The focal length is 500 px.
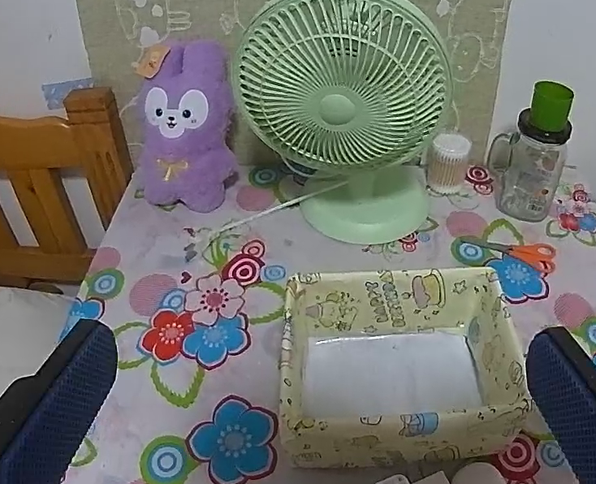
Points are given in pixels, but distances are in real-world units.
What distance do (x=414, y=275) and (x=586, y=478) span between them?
380mm

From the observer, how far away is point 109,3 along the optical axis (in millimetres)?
589

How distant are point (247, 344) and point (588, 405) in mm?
460

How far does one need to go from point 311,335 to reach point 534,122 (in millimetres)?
371

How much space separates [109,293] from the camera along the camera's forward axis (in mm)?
576

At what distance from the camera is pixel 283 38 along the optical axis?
1.378ft

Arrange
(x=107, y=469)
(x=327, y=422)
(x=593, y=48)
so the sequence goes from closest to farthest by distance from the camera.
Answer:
1. (x=327, y=422)
2. (x=107, y=469)
3. (x=593, y=48)

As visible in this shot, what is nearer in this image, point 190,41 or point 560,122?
point 560,122

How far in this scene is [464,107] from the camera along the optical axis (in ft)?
2.246

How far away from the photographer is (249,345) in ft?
1.708

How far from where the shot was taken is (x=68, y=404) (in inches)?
3.60

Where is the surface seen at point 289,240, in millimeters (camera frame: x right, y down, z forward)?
(-11, -1, 634)

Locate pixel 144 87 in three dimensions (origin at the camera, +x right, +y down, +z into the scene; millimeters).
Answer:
(-208, -203, 624)

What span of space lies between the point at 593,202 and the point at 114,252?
2.258 ft

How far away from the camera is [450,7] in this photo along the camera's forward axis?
582 millimetres

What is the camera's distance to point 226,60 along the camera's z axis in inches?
24.86

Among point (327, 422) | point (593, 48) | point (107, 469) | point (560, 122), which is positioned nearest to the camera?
point (327, 422)

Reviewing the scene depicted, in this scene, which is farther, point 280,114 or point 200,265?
point 200,265

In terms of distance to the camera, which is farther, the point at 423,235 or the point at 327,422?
the point at 423,235

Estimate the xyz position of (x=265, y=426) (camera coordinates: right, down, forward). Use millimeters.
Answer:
(-31, 176, 450)

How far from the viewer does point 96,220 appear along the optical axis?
84.1 cm

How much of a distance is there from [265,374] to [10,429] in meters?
0.433

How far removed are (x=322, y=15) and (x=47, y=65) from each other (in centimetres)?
47.8
